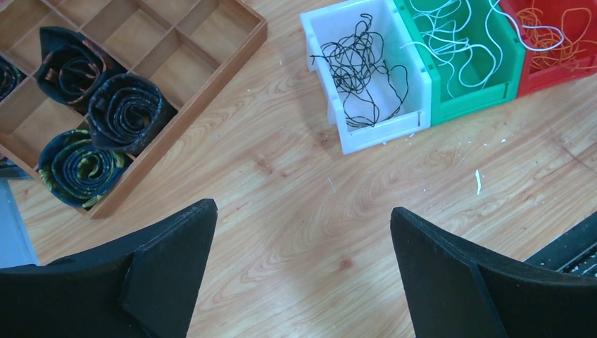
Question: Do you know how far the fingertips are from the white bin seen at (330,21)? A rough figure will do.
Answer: Roughly 33 cm.

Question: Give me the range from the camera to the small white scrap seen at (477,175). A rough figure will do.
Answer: Looks like 41 cm.

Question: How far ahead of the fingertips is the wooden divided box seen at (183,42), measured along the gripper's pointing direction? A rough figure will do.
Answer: 34 cm forward.

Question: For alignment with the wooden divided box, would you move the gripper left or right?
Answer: Confirmed: left.

